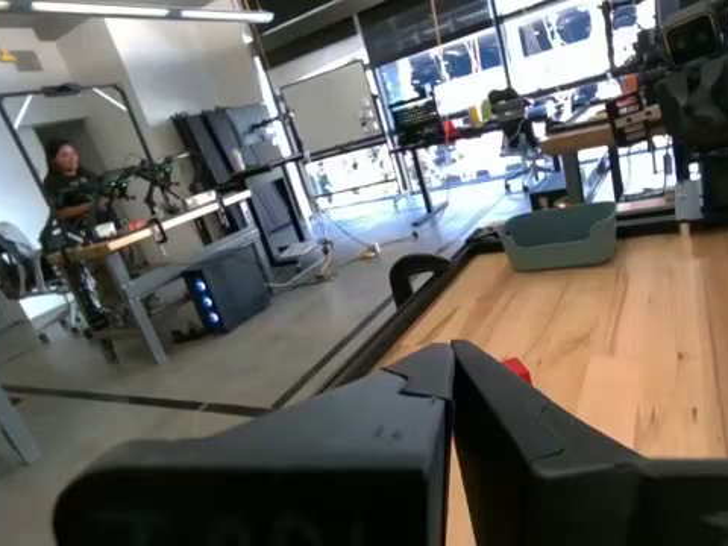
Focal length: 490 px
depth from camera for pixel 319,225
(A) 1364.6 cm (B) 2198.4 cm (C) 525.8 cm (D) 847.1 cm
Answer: (C) 525.8 cm
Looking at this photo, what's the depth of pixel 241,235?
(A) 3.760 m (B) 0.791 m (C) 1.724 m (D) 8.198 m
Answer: (A) 3.760 m
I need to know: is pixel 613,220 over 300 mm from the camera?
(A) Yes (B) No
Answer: (A) Yes
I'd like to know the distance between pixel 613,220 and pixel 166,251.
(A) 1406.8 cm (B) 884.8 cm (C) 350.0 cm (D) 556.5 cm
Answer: (C) 350.0 cm
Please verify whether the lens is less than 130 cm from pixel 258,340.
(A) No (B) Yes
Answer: (A) No
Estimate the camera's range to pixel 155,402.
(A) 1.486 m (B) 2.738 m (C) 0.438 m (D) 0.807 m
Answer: (B) 2.738 m
